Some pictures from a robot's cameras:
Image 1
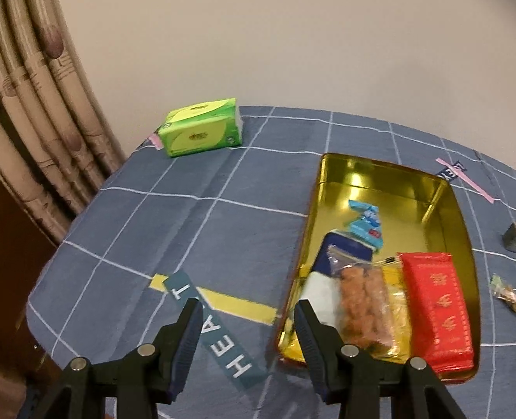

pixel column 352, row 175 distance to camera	289 mm
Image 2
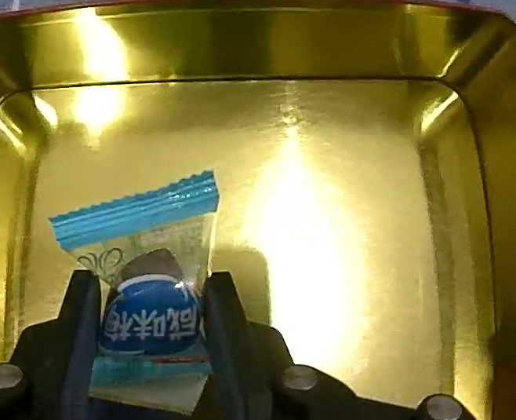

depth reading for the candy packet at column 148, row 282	116 mm
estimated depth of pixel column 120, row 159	149 mm
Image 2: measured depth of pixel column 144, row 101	154 mm
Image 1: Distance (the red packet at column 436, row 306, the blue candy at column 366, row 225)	114 mm
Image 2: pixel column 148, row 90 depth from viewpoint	154 mm
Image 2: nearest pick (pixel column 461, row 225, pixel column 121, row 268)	Pixel column 121, row 268
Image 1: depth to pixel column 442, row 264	163 mm
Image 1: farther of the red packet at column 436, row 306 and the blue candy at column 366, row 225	The blue candy
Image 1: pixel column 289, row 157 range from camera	358 mm
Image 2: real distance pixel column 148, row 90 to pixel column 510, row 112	119 mm
